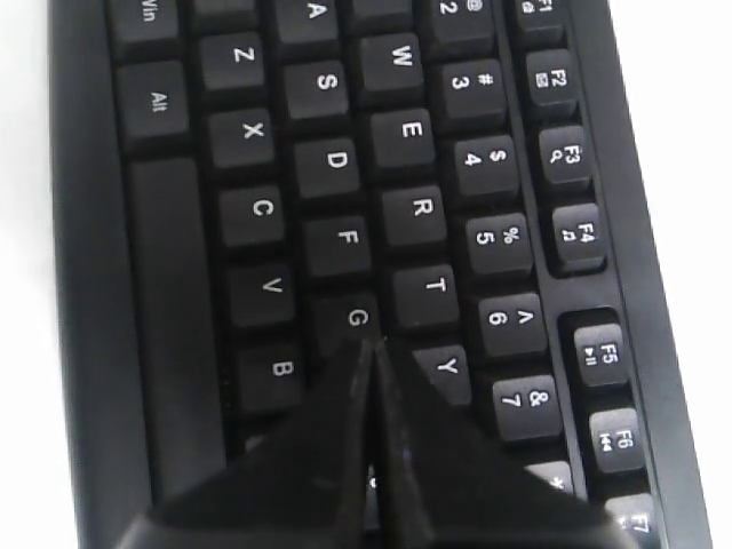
Looking at the spot at (716, 73) and the spot at (429, 133), what sits nearer the lens is the spot at (429, 133).
The spot at (86, 110) sits 138 millimetres from the camera.
The picture puts the spot at (46, 292) at a depth of 146 millimetres.
